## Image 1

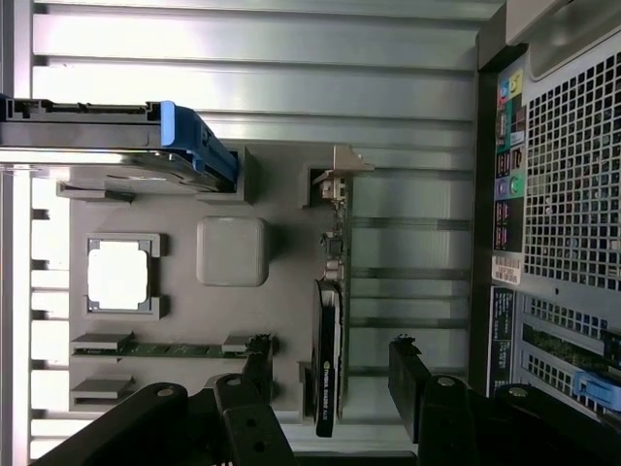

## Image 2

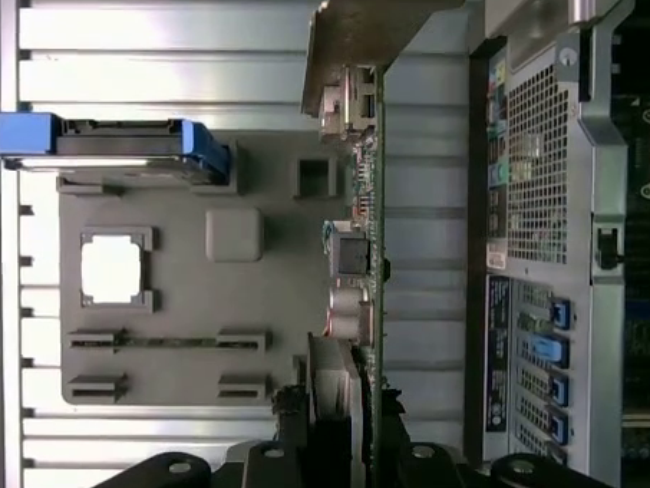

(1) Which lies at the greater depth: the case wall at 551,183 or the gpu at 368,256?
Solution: The case wall.
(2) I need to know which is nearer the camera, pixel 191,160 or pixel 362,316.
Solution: Pixel 362,316.
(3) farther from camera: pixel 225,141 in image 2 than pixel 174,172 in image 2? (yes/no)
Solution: Yes.
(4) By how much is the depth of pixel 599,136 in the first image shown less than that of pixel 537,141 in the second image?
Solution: 15.2 centimetres.
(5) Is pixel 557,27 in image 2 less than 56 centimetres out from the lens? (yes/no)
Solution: Yes.
